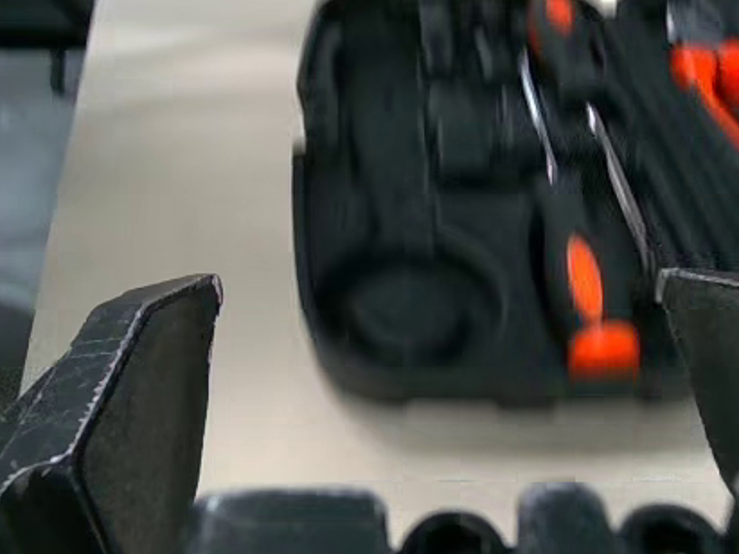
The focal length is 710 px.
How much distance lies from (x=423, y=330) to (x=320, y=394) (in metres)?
0.037

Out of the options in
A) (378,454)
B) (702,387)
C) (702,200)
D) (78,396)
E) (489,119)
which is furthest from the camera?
(489,119)

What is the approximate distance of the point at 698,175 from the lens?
255 mm

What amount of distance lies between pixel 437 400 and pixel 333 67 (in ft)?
0.564

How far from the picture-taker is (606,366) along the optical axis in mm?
207

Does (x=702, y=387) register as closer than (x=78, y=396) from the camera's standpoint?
No

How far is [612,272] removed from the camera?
0.230 m

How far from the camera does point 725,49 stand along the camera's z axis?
318mm

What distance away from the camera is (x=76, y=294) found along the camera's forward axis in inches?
9.83

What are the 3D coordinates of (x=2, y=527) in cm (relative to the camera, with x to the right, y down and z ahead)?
(-2.8, 1.9, 5.6)

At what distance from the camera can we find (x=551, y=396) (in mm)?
202

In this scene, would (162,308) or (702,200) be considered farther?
(702,200)

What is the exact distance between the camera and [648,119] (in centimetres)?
28.0

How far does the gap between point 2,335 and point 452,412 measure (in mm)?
280

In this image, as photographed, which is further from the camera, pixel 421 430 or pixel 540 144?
pixel 540 144

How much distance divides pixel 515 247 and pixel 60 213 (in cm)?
17.4

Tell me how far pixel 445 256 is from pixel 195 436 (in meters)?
0.161

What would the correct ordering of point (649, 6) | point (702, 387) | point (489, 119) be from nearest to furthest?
1. point (702, 387)
2. point (489, 119)
3. point (649, 6)

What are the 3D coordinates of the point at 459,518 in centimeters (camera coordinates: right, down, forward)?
(0.7, 1.9, 5.5)

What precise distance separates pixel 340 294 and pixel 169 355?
0.487ft

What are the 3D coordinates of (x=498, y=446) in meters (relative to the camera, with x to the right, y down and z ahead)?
(0.038, 0.049, 0.207)

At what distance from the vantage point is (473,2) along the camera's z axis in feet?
1.164

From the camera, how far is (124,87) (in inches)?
13.49
